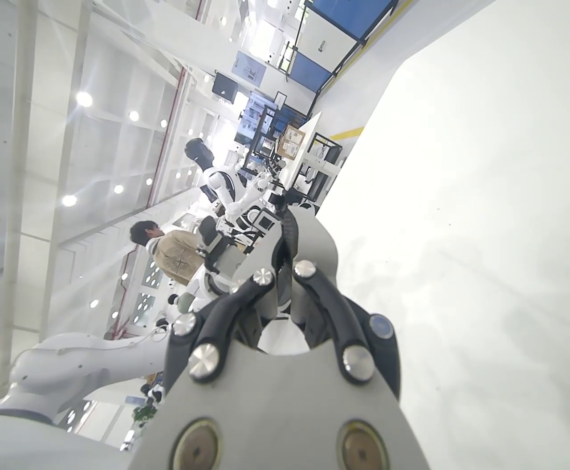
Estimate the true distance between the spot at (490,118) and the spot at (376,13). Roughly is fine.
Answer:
3089 millimeters.
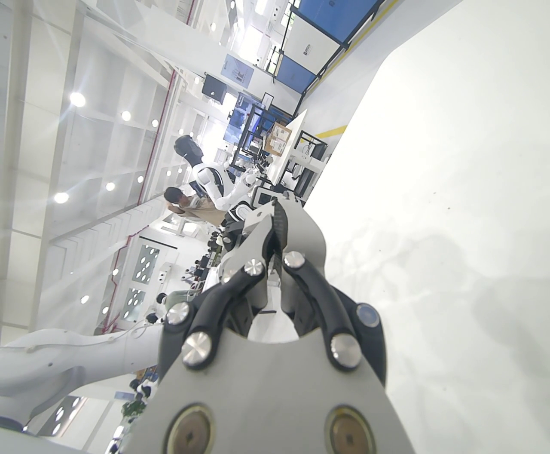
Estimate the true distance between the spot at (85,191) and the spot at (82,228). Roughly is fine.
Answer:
768 millimeters.
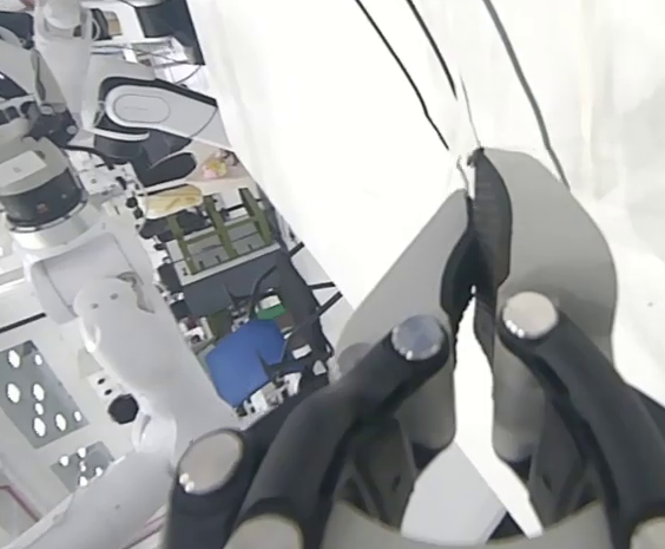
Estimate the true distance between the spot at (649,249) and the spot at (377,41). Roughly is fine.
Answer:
166 millimeters.
